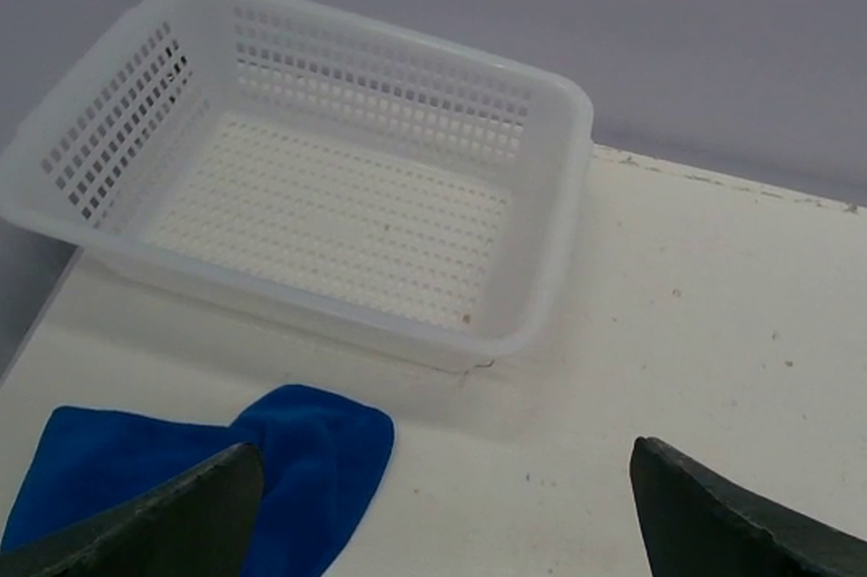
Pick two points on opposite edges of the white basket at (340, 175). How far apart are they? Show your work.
True span ≈ 35.2 cm
Edge pixels: (52, 90), (570, 242)
Apparent span = √((570 - 52)² + (242 - 90)²) = 540 px
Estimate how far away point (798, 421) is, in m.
0.492
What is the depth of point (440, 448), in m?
0.437
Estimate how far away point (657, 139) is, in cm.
62.0
